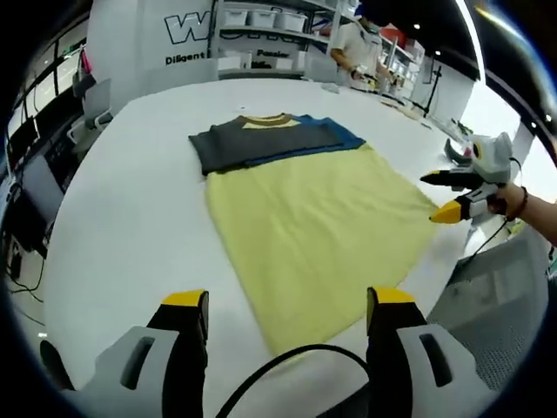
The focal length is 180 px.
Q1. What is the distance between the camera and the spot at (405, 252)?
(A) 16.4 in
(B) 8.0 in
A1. (B)

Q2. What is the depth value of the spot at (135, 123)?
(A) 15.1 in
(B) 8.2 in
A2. (A)

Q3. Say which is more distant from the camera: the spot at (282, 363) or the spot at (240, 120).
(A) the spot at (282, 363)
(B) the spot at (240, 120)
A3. (B)

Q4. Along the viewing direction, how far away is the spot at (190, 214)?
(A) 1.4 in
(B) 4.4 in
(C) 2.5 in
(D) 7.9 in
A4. (D)

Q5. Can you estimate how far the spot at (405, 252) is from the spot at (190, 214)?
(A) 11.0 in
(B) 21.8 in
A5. (A)

